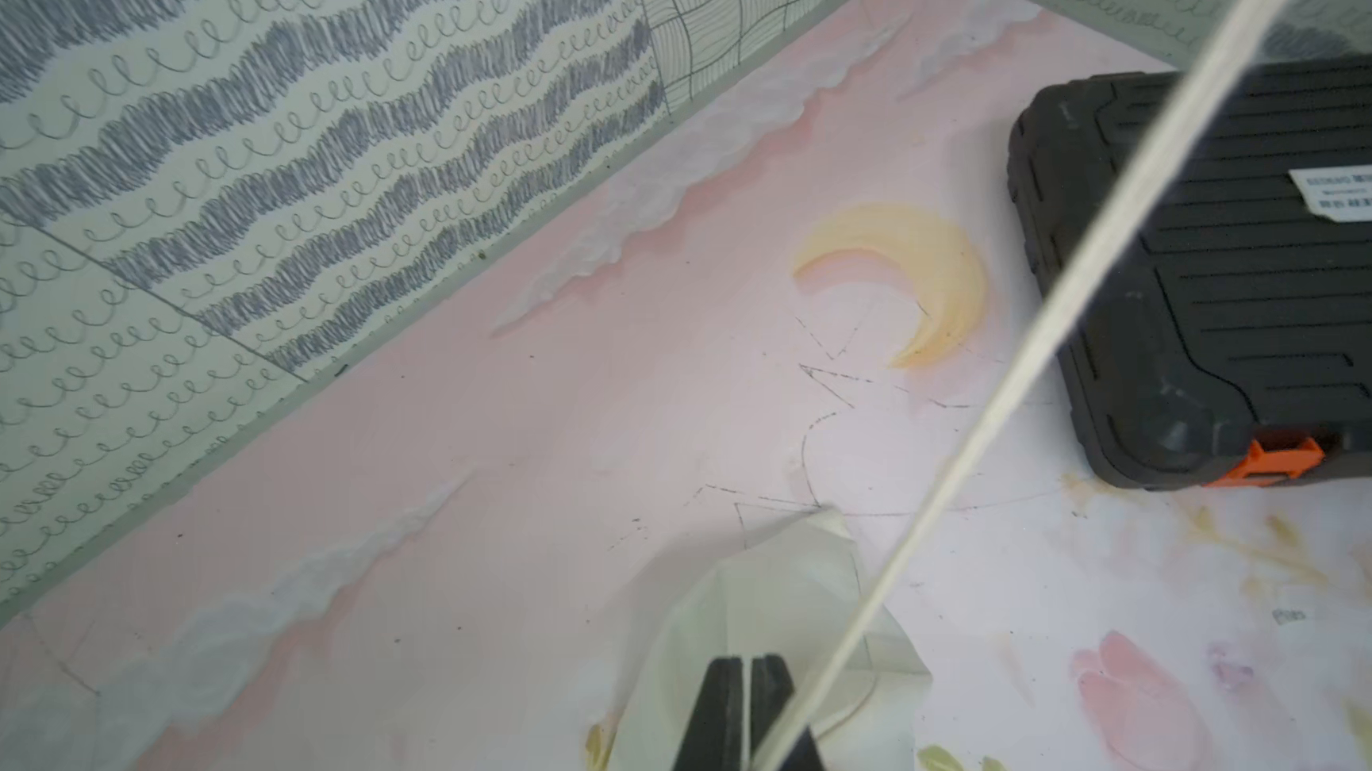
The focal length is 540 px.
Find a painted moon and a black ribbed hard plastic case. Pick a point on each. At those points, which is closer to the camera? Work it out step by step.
Painted moon: pixel (896, 231), depth ≈ 44.8 cm
Black ribbed hard plastic case: pixel (1288, 347), depth ≈ 28.8 cm
Depths: 28.8 < 44.8
Answer: black ribbed hard plastic case
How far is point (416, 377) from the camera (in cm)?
43.8
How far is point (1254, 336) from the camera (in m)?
0.293
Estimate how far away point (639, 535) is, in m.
0.364
